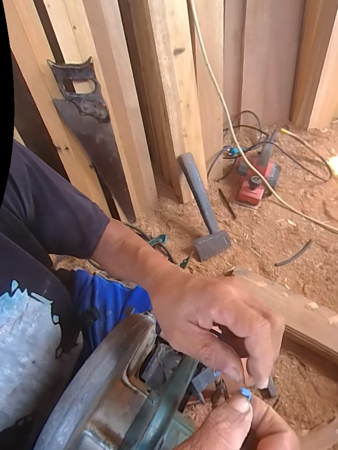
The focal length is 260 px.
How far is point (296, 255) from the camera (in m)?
0.830
